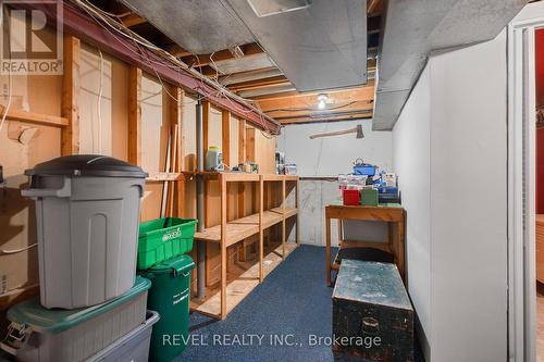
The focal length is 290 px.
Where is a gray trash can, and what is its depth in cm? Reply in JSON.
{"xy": [86, 227], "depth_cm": 126.2}
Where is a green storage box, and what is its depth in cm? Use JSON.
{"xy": [164, 239], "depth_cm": 176.5}
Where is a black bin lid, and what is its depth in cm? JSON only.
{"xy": [87, 166], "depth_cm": 126.3}
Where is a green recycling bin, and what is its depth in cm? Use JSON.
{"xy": [170, 307], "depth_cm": 171.3}
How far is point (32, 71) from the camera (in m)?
1.486
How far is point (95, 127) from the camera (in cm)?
174.6
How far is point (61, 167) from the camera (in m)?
1.239
